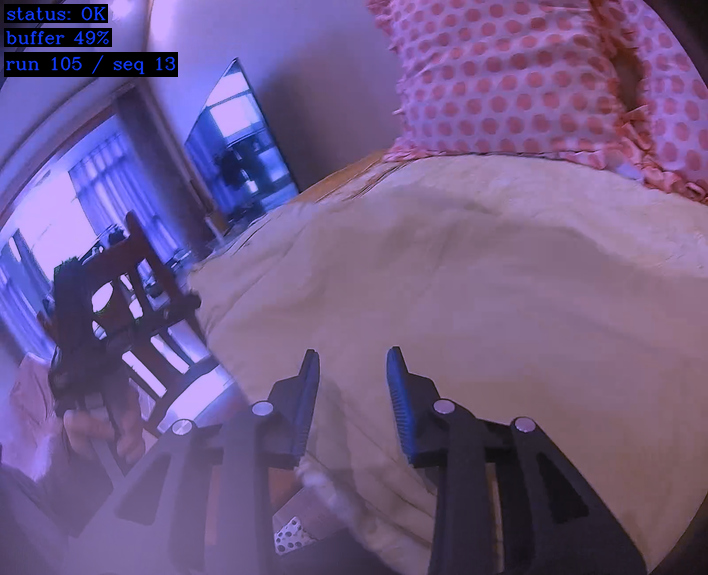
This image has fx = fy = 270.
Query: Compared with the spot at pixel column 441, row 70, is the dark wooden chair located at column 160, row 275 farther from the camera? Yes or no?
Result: Yes
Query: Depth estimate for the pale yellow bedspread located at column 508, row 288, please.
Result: 15.8 centimetres
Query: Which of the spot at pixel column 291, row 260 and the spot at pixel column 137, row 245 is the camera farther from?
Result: The spot at pixel column 137, row 245
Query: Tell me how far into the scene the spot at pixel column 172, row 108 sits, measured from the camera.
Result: 185.9 centimetres
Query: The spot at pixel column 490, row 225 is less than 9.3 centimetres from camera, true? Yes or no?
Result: No
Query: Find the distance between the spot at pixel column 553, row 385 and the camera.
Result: 9.9 centimetres
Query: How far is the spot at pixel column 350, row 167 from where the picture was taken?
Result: 61.1 centimetres
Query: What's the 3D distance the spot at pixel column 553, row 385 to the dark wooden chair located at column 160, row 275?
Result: 72.8 centimetres
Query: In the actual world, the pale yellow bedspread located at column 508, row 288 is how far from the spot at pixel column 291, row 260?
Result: 20.8 centimetres
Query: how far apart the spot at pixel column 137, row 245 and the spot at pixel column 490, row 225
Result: 70.2 centimetres
